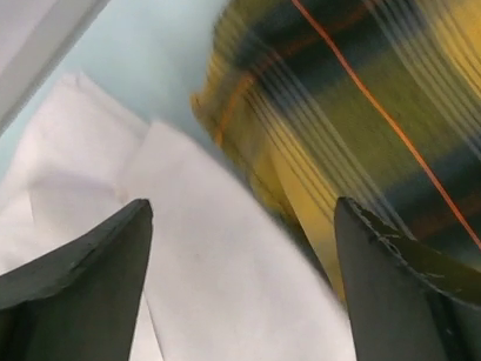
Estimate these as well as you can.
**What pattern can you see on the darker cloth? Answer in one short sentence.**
It has a plaid pattern with thin orange and pale lines.

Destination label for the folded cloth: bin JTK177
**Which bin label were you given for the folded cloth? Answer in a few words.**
Bin JTK177

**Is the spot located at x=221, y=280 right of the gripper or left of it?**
Left.

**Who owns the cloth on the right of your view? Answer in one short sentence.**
I can't tell from the photo who owns it.

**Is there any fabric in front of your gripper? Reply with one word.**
Yes

